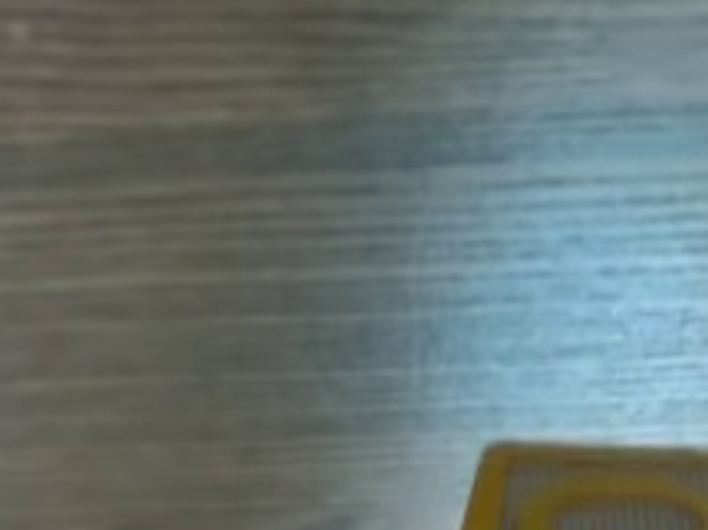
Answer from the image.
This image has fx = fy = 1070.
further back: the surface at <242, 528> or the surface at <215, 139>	The surface at <242, 528>
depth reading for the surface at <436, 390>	20.9 cm
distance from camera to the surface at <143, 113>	18.7 cm
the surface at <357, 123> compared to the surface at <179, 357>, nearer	The surface at <357, 123>
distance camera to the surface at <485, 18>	16.6 cm
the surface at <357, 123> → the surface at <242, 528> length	10.2 cm
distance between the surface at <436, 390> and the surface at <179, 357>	4.8 cm
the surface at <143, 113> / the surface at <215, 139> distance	1.2 cm
